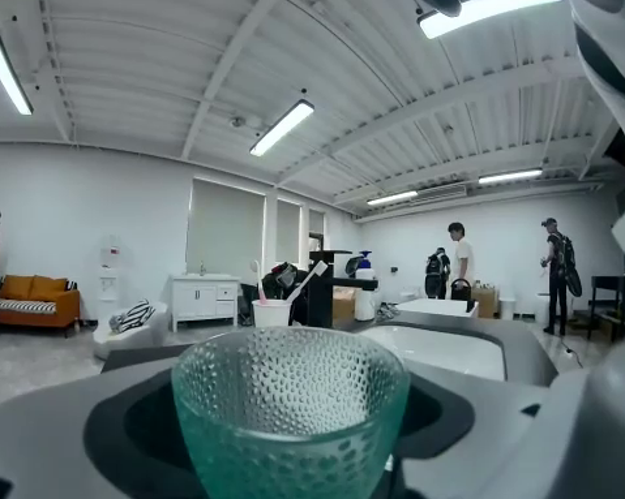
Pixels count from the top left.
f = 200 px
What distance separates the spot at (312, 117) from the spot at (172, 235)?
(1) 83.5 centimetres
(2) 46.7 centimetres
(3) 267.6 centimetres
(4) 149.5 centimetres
(3) 267.6 centimetres
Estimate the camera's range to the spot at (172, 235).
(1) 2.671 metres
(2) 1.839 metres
(1) 2.671 metres
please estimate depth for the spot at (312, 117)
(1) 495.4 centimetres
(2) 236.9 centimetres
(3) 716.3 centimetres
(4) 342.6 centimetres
(2) 236.9 centimetres
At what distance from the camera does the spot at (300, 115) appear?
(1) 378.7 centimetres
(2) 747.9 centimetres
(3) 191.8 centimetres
(3) 191.8 centimetres
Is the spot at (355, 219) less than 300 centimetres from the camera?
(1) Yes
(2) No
(2) No
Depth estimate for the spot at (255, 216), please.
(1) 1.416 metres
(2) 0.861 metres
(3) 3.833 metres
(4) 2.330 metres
(3) 3.833 metres
